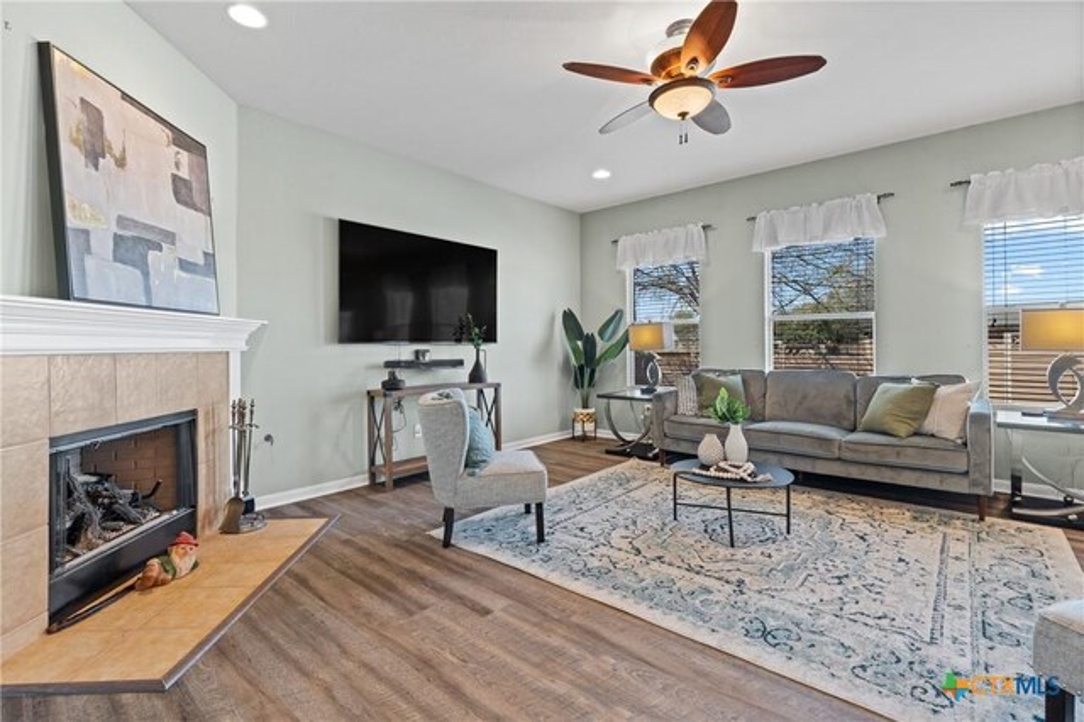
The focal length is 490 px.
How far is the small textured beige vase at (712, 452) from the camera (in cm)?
300.8
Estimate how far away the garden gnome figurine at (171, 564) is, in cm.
223.0
